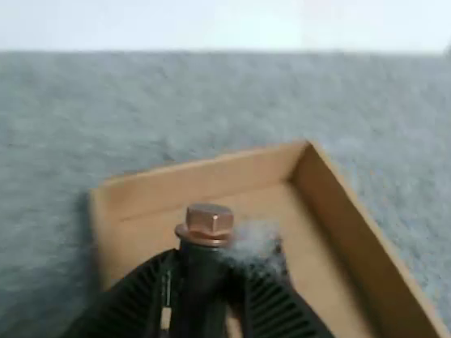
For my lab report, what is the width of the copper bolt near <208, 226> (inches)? Around 0.6 inches across.
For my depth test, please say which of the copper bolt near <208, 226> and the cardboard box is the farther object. I'd go with the cardboard box.
